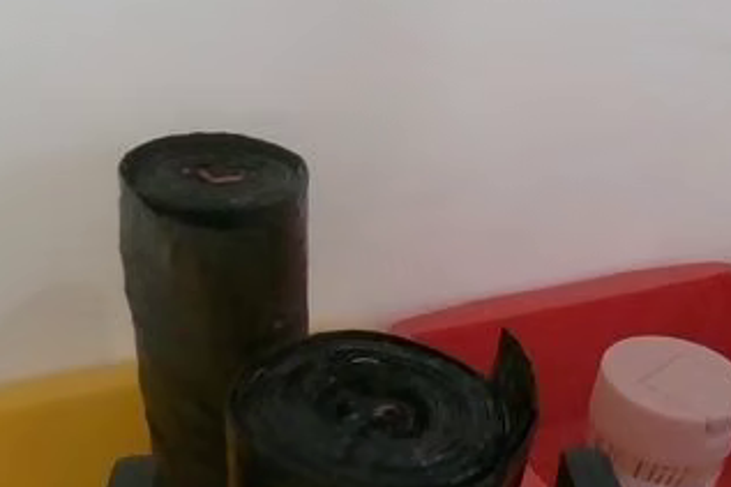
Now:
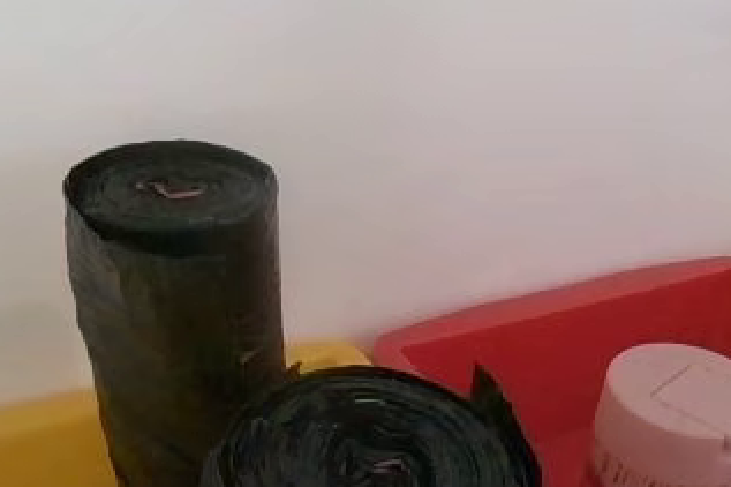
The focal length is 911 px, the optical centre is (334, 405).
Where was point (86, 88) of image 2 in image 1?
[134, 84]
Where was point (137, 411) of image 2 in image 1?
[178, 373]
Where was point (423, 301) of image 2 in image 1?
[432, 292]
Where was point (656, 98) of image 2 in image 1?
[653, 109]
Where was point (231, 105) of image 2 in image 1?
[264, 103]
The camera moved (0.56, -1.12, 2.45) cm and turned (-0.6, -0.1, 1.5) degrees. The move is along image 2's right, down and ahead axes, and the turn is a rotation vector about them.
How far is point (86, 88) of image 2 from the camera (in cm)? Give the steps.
Match in image 1: (134, 84)
Lens distortion: small
Without the rotation = (134, 84) rotated by (0.6, 0.1, -1.5) degrees = (126, 79)
Shift in x = 126 - 86 = 40 px
Pixels from centre = 126 - 334 = -208 px
Depth = (focal length * move right - pixels from centre * move ahead) / shift = (911 * 0.56 - (-208) * 2.45) / 40 = (510.16 - (-509.6)) / 40 = 1019.76 / 40 = 25.5 cm
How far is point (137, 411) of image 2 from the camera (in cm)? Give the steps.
Match in image 1: (178, 373)
Lens distortion: small
Without the rotation = (178, 373) rotated by (0.6, 0.1, -1.5) degrees = (179, 368)
Shift in y = 368 - 411 = -43 px
Pixels from centre = 368 - 405 = -37 px
Depth = (focal length * move down - pixels from centre * move ahead) / shift = (911 * (-1.12) - (-37) * 2.45) / (-43) = (-1020.32 - (-90.65)) / (-43) = -929.67 / (-43) = 21.6 cm
